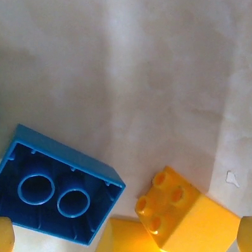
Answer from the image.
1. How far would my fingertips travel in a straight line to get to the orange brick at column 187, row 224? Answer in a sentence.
The gap between the jaw tips and the orange brick at column 187, row 224 is about 1.3 inches.
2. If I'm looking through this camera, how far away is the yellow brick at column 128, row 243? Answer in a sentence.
From the lens, the yellow brick at column 128, row 243 is about 5.0 inches away.
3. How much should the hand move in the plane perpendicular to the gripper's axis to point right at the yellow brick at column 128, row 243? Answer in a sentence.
Depth aside, aligning with the yellow brick at column 128, row 243 needs a move of 0.1 inches right and 1.3 inches down.
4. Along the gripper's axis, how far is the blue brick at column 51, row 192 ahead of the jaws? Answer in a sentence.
Along the tool axis, the blue brick at column 51, row 192 sits beyond the tool tip by 0.5 inches.
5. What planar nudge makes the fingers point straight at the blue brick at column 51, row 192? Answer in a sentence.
The sideways and vertical offset from the gripper's axis to the blue brick at column 51, row 192 is 1.2 inches left and 0.3 inches up.
